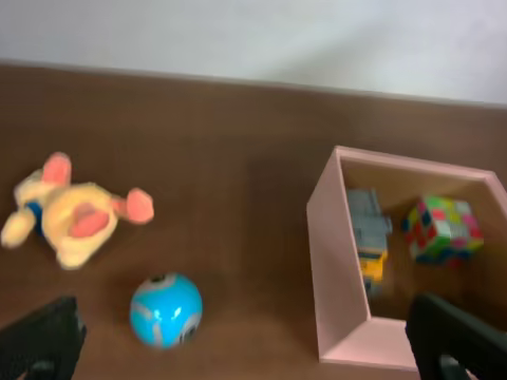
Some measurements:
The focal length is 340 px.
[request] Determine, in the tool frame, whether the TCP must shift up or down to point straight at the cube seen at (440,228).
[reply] down
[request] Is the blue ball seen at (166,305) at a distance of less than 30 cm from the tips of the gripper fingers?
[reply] yes
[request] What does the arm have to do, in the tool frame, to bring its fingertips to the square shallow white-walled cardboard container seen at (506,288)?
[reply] right: 25.8 cm, down: 16.6 cm, forward: 19.3 cm
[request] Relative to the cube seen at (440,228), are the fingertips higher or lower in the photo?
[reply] lower
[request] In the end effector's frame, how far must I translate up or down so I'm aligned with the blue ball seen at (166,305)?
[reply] down: 12.3 cm
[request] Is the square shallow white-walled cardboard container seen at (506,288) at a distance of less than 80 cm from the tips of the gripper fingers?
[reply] yes
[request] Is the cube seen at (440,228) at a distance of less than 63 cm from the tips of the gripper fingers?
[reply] yes
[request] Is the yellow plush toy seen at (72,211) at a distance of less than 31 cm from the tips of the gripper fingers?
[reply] yes
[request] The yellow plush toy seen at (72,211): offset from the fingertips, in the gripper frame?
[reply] left: 15.2 cm, down: 7.3 cm, forward: 18.5 cm
